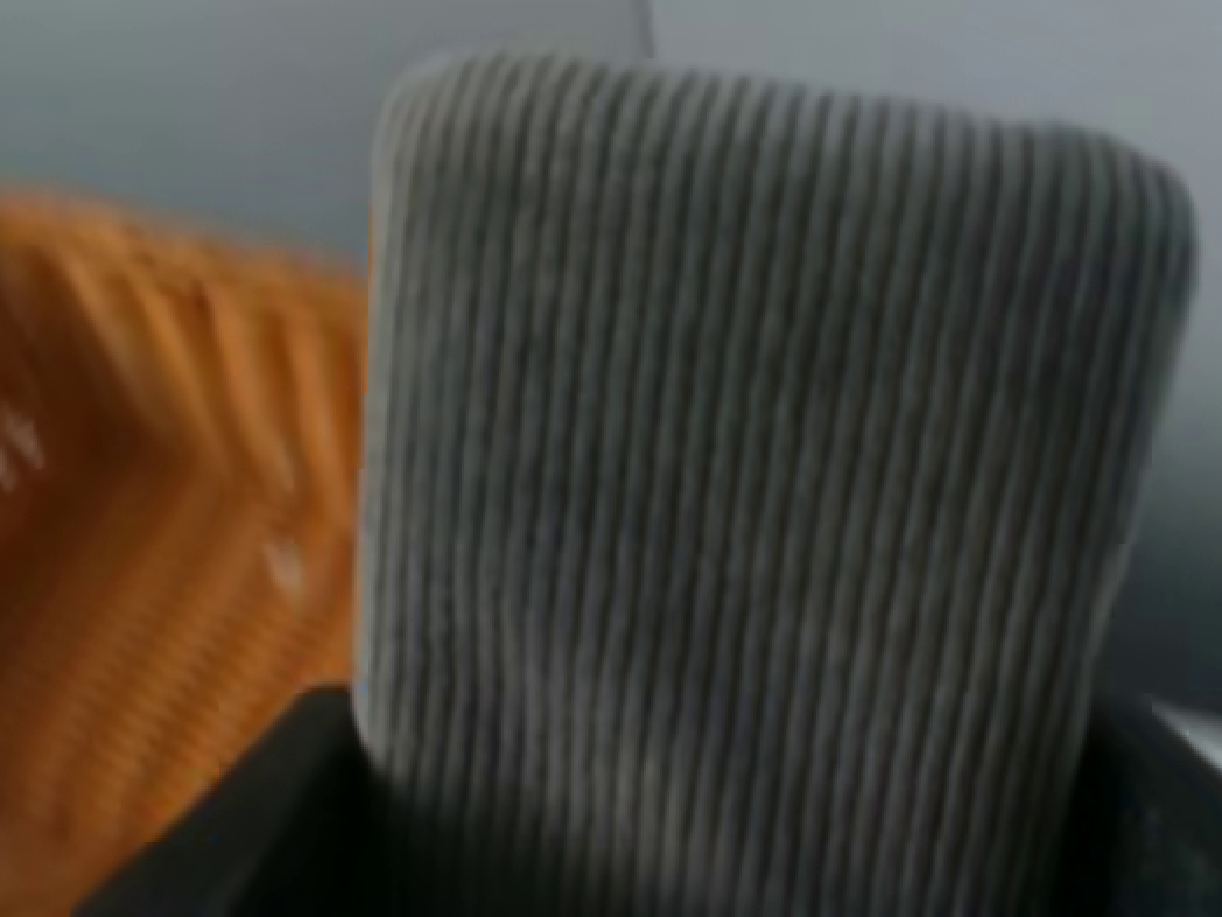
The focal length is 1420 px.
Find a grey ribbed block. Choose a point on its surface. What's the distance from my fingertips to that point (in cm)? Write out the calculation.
Where the fingertips would meet: at (701, 713), depth ≈ 12.0 cm
Grey ribbed block: at (775, 474), depth ≈ 8.7 cm
Forward = object depth - fingertip depth = 8.7 - 12.0 = -3.3 cm
Right of the fingertips ≈ 0.4 cm
Down from the fingertips ≈ -2.3 cm
Straight-line distance = sqrt(forward^2 + right^2 + down^2) = sqrt((-3.3)^2 + 0.4^2 + (-2.3)^2) = 4.0 cm
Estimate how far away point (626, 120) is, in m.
0.085
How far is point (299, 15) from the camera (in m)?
0.569
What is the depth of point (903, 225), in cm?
8.4
